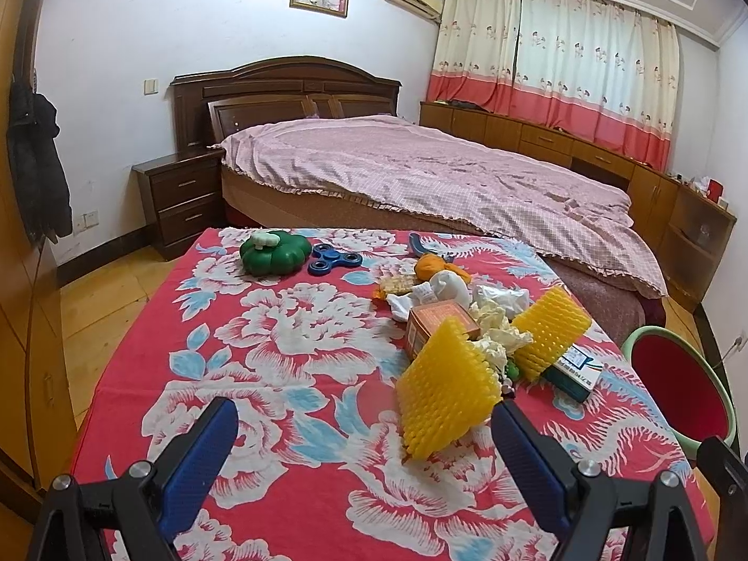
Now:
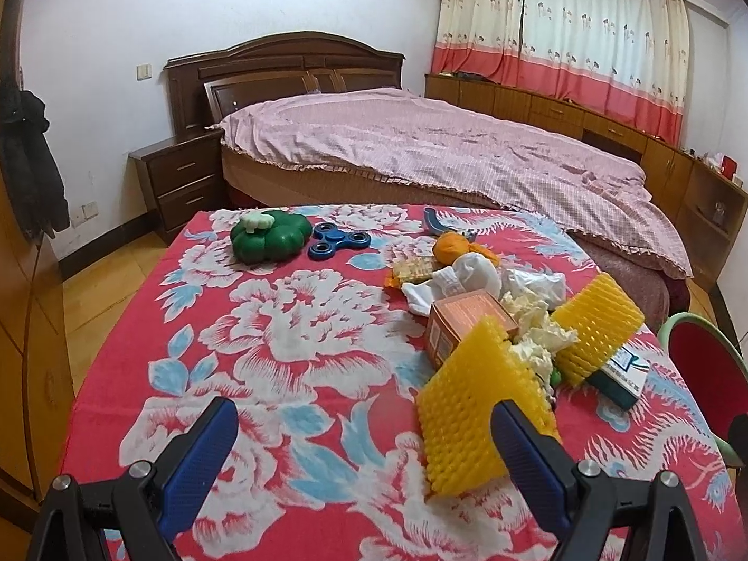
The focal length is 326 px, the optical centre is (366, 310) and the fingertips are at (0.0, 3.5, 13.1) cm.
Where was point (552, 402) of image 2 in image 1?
[510, 391]
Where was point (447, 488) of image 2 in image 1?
[419, 451]
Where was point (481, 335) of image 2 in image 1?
[443, 330]
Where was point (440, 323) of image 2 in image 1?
[416, 324]
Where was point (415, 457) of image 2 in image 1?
[394, 429]
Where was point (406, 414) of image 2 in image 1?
[387, 397]
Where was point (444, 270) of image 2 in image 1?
[422, 284]
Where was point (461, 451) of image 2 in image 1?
[428, 420]
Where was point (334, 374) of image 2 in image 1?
[329, 365]
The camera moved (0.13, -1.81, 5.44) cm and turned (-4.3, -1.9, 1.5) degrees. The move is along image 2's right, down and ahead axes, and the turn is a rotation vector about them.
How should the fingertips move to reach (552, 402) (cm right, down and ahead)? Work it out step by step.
In image 1: (510, 391)
Lens distortion: too large to triangulate
Depth ~ 19.7 cm
Right of the camera ~ 13.2 cm
Down from the camera ~ 6.6 cm
Offset = (right, down, depth) - fingertips = (13.2, 6.6, 19.7) - (0.0, 3.5, 13.1) = (13.2, 3.1, 6.6) cm
Between the fingers? no
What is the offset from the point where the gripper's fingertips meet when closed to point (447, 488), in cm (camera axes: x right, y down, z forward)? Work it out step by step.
In image 1: (419, 451)
Lens distortion: too large to triangulate
Depth ~ 15.0 cm
Right of the camera ~ 4.3 cm
Down from the camera ~ 9.5 cm
Offset = (right, down, depth) - fingertips = (4.3, 9.5, 15.0) - (0.0, 3.5, 13.1) = (4.3, 6.0, 1.9) cm
Between the fingers? no
